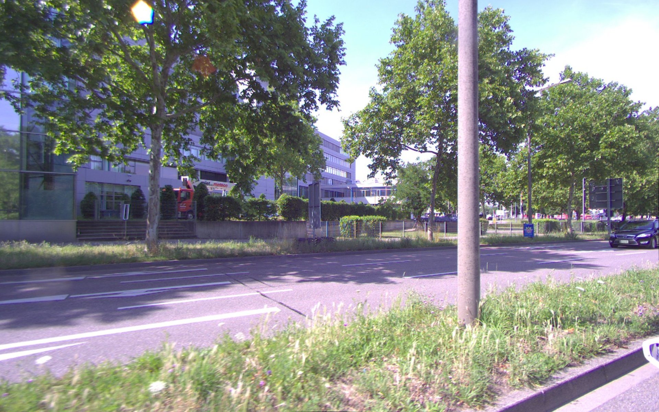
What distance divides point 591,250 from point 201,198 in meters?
22.2

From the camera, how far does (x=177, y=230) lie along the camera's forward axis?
2161 centimetres

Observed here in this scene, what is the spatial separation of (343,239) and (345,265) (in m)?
5.37

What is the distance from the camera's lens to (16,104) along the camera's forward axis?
12927 millimetres

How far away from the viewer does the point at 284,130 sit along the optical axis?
13991 mm

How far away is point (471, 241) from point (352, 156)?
676 inches

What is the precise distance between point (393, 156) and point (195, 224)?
13.5 meters

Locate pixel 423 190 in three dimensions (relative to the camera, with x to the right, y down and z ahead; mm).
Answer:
(10437, -1982, 38453)

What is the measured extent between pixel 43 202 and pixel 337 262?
17.2 m

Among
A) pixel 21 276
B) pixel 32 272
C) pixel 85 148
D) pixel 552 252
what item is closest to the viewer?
pixel 21 276

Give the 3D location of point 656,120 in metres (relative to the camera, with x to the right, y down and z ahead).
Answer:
(36.85, -9.58, 38.43)

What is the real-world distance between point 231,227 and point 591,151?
25957 mm

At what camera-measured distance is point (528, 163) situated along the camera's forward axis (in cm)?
2768

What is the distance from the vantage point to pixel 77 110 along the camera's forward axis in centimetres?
1346

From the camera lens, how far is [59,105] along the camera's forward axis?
12.9 meters

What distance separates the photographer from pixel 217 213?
22938 millimetres

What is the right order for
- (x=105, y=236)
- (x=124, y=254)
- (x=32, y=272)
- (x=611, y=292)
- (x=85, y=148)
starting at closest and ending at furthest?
(x=611, y=292), (x=32, y=272), (x=124, y=254), (x=85, y=148), (x=105, y=236)

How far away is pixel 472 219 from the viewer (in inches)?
139

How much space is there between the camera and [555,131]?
2609cm

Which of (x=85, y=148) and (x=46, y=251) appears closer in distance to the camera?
(x=46, y=251)

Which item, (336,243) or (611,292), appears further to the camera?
(336,243)

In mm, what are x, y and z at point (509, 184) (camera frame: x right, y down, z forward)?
(16775, -2136, 32010)

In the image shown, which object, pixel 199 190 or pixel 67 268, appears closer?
pixel 67 268
